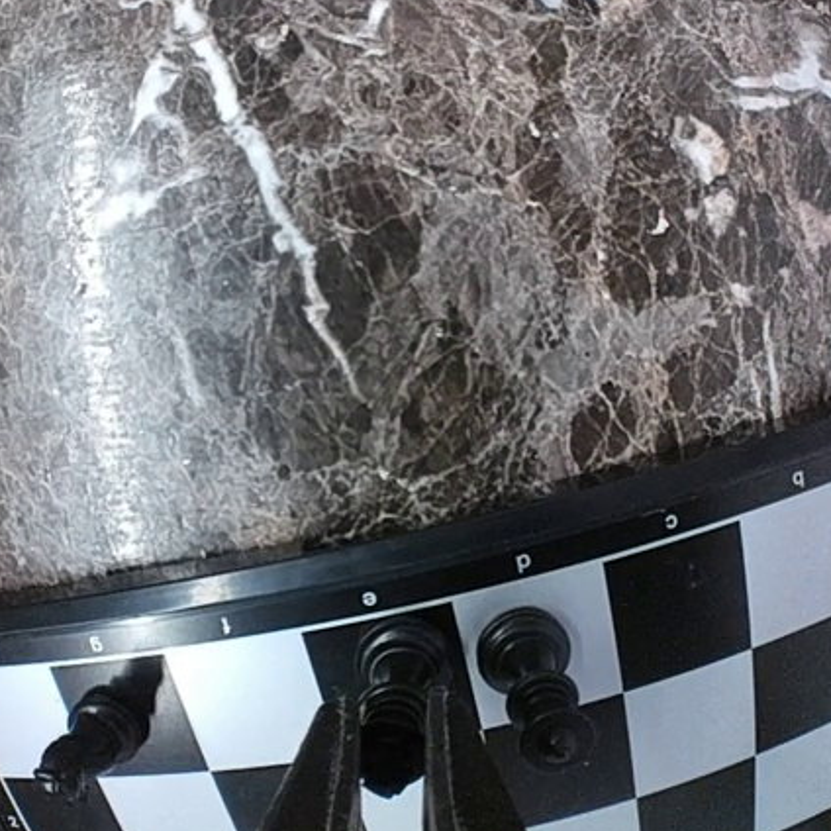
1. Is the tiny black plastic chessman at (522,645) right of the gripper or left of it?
Right.
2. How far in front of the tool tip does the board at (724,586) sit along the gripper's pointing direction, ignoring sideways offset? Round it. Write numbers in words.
Three centimetres.
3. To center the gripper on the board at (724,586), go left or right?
Right.
